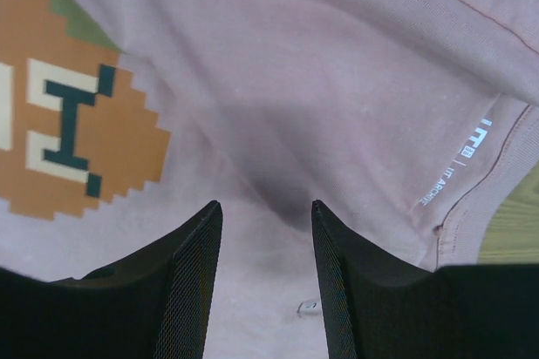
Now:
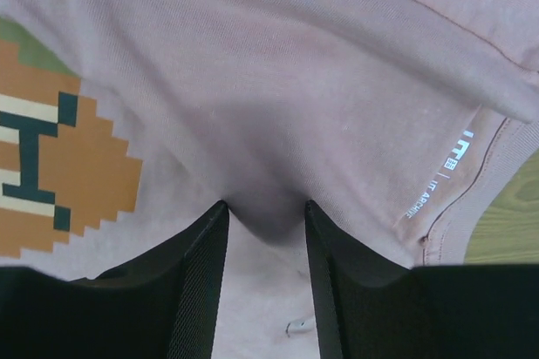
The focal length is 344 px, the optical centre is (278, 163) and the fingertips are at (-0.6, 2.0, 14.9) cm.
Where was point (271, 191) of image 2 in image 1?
[289, 169]
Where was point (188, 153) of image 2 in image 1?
[215, 128]
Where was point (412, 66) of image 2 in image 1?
[431, 50]
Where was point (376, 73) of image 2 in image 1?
[395, 56]
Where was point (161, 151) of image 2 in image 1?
[189, 124]
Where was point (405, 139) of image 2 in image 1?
[422, 124]
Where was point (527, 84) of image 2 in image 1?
out of view
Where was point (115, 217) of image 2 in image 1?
[142, 187]
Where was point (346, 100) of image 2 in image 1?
[366, 82]
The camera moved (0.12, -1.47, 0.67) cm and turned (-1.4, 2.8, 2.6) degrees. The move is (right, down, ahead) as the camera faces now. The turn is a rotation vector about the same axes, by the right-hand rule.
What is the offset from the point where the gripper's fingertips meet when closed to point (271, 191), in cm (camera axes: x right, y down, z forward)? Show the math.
Match in image 1: (289, 169)
Lens distortion: small
With the camera's turn undone = (289, 169) rotated by (1.4, -2.8, -2.6) degrees = (272, 160)
Disparity in y = 160 - 191 = -31 px
Pixels from centre = 160 - 163 = -3 px
Depth = (focal length × move down - pixels from centre × move ahead) / disparity = (344 × (-1.47) - (-3) × 0.67) / (-31) = (-505.68 - (-2.01)) / (-31) = -503.67 / (-31) = 16.2 cm
Right of the camera = (x - centre x) × depth / focal length = (271 - 278) × 16.2 / 344 = -0.3 cm
Down from the camera = (y - centre y) × depth / focal length = (191 - 163) × 16.2 / 344 = 1.3 cm
From the fingertips = (right, down, depth) - fingertips = (-0.3, 1.3, 16.2) - (-0.6, 2.0, 14.9) = (0.3, -0.7, 1.3) cm
Would the fingertips close on that exact spot? maybe
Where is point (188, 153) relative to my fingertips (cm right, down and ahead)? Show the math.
Match in image 1: (215, 128)
Lens distortion: small
With the camera's turn undone = (215, 128) rotated by (1.4, -2.8, -2.6) degrees = (196, 122)
Disparity in y = 122 - 153 = -31 px
Pixels from centre = 122 - 163 = -41 px
Depth = (focal length × move down - pixels from centre × move ahead) / disparity = (344 × (-1.47) - (-41) × 0.67) / (-31) = (-505.68 - (-27.47)) / (-31) = -478.21 / (-31) = 15.4 cm
Right of the camera = (x - centre x) × depth / focal length = (188 - 278) × 15.4 / 344 = -4.0 cm
Down from the camera = (y - centre y) × depth / focal length = (153 - 163) × 15.4 / 344 = -0.4 cm
From the fingertips = (right, down, depth) - fingertips = (-4.0, -0.4, 15.4) - (-0.6, 2.0, 14.9) = (-3.4, -2.4, 0.5) cm
Would the fingertips close on that exact spot? no
